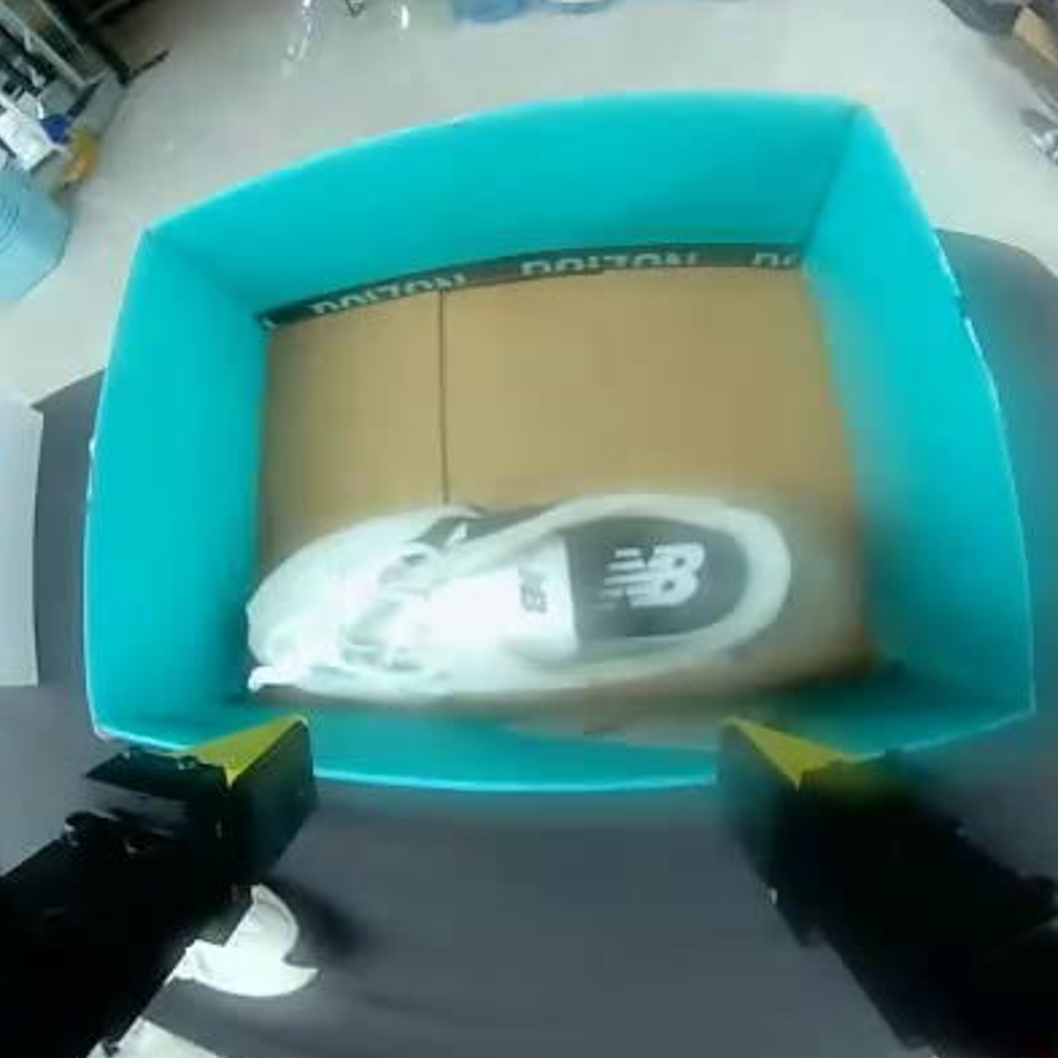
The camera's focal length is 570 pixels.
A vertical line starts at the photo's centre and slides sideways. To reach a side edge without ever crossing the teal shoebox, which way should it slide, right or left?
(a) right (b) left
(b) left

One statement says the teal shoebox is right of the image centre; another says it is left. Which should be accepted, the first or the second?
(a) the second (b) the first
(b) the first

